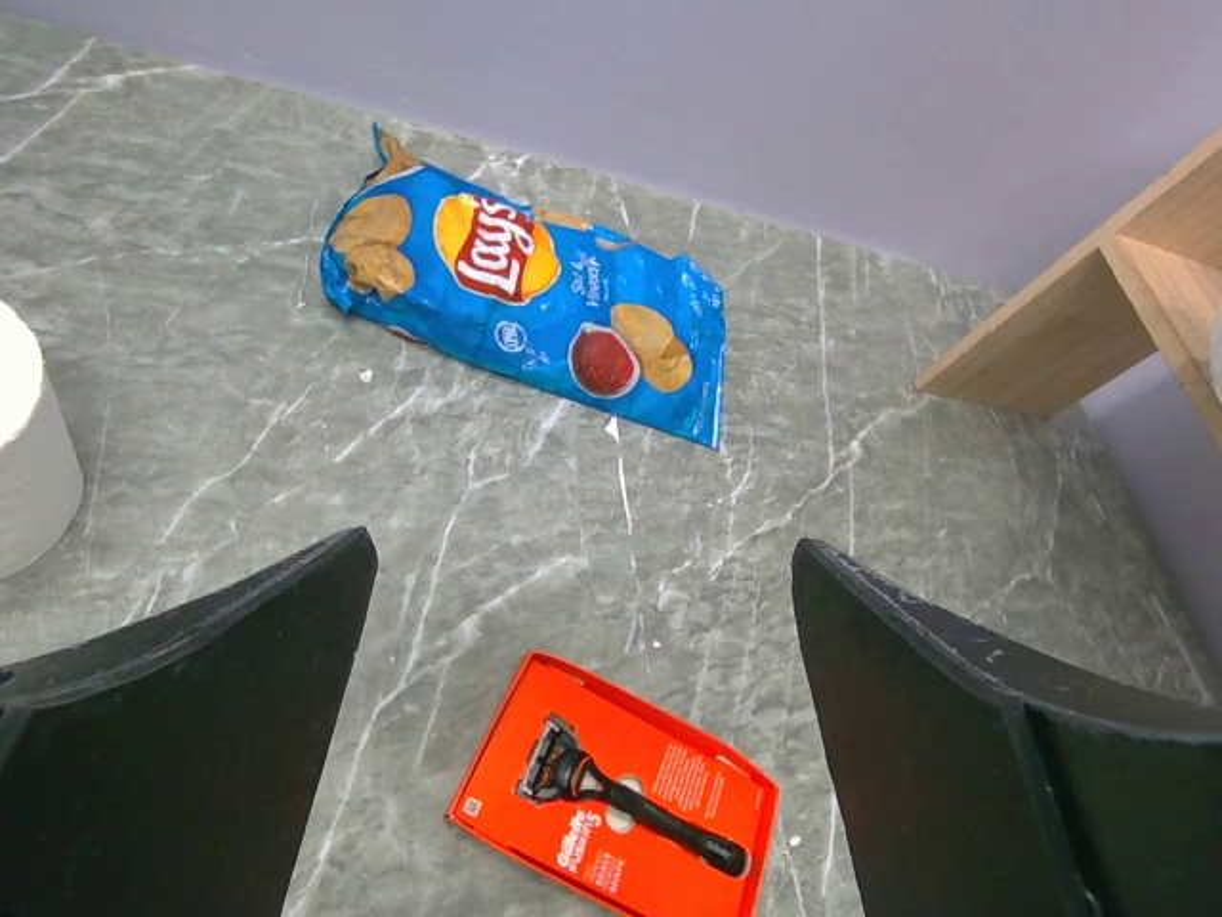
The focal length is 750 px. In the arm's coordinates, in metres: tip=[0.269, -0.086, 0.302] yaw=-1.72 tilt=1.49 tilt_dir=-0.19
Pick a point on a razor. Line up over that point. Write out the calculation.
Razor: pixel (562, 772)
Spot straight below the gripper: (364, 799)
Offset right in the picture ≈ 0.097 m
Offset up in the picture ≈ 0.019 m
Picture right, in the arm's axes = (cos(yaw), sin(yaw)) = (cos(-1.72), sin(-1.72)) = (-0.149, -0.989)
Picture up, in the arm's axes = (-sin(yaw), cos(yaw)) = (0.989, -0.149)
Move = offset right × picture right + offset up × picture up = 0.097 × (-0.149, -0.989) + 0.019 × (0.989, -0.149) = (0.004, -0.099) m
Goal = tip + move = (0.269, -0.086) + (0.004, -0.099) = (0.273, -0.185) m
Length of the move = √(0.004² + (-0.099)²) = 0.099 m
Lined up before moving (within 0.02 m)? 0.099 ≥ 0.02, so no
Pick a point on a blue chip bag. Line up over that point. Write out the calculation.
Blue chip bag: pixel (541, 297)
Spot straight below the gripper: (364, 799)
Offset right in the picture ≈ 0.054 m
Offset up in the picture ≈ 0.333 m
Picture right, in the arm's axes = (cos(yaw), sin(yaw)) = (cos(-1.72), sin(-1.72)) = (-0.149, -0.989)
Picture up, in the arm's axes = (-sin(yaw), cos(yaw)) = (0.989, -0.149)
Move = offset right × picture right + offset up × picture up = 0.054 × (-0.149, -0.989) + 0.333 × (0.989, -0.149) = (0.321, -0.103) m
Goal = tip + move = (0.269, -0.086) + (0.321, -0.103) = (0.590, -0.189) m
Length of the move = √(0.321² + (-0.103)²) = 0.337 m
Lined up before moving (within 0.02 m)? 0.337 ≥ 0.02, so no
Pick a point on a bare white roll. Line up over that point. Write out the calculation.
Bare white roll: pixel (41, 469)
Spot straight below the gripper: (364, 799)
Offset right in the picture ≈ -0.173 m
Offset up in the picture ≈ 0.112 m
Picture right, in the arm's axes = (cos(yaw), sin(yaw)) = (cos(-1.72), sin(-1.72)) = (-0.149, -0.989)
Picture up, in the arm's axes = (-sin(yaw), cos(yaw)) = (0.989, -0.149)
Move = offset right × picture right + offset up × picture up = -0.173 × (-0.149, -0.989) + 0.112 × (0.989, -0.149) = (0.137, 0.154) m
Goal = tip + move = (0.269, -0.086) + (0.137, 0.154) = (0.406, 0.068) m
Length of the move = √(0.137² + 0.154²) = 0.206 m
Lined up before moving (within 0.02 m)? 0.206 ≥ 0.02, so no
